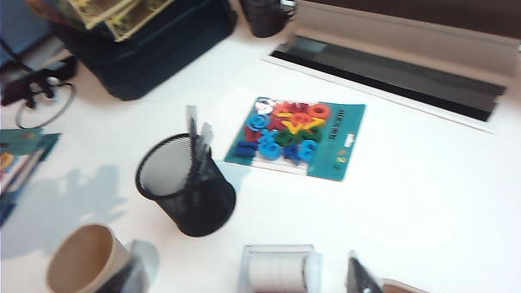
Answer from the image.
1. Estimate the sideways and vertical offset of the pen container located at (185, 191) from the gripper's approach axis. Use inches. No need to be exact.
Move the gripper 4in left and 8in down.
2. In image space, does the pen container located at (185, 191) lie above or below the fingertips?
The pen container located at (185, 191) appears above the fingertips in the picture.
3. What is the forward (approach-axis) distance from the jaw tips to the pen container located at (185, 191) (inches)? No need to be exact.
About 10in along the axis.
